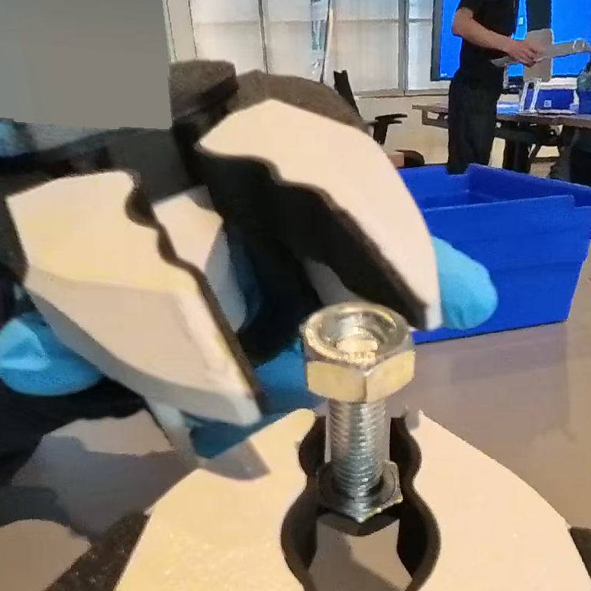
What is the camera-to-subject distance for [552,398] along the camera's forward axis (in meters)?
0.383

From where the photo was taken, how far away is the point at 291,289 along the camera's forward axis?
17.0 centimetres

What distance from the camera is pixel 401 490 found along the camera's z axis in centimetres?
11.7

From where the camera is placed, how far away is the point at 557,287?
49.7 centimetres

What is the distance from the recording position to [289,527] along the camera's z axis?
9.0 cm

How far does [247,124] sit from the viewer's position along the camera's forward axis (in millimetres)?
165

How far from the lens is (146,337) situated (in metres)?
0.103
